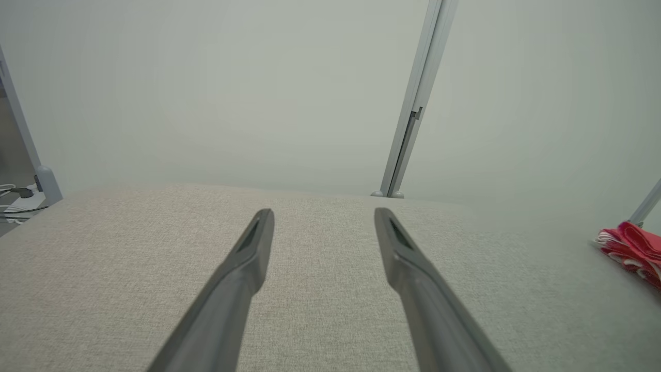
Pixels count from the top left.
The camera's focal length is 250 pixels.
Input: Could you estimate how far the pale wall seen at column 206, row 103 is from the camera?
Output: I'd say 60.0 centimeters.
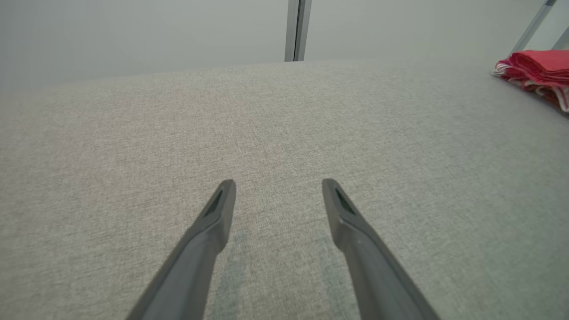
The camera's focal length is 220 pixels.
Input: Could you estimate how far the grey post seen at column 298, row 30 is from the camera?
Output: I'd say 58.5 centimeters.
